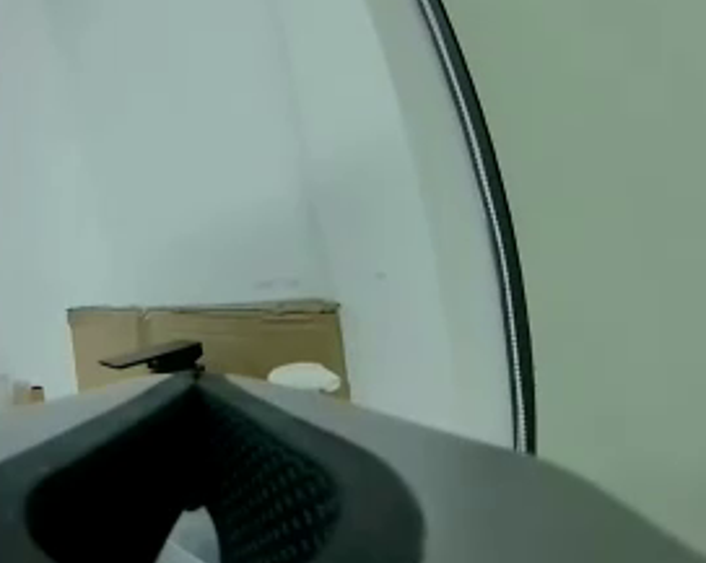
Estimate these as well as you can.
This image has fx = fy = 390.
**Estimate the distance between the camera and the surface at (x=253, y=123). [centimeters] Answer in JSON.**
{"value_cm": 40.8}

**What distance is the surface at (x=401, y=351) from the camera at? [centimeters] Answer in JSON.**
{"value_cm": 33.5}

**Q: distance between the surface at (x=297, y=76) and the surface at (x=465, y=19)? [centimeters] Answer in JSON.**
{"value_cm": 28.1}

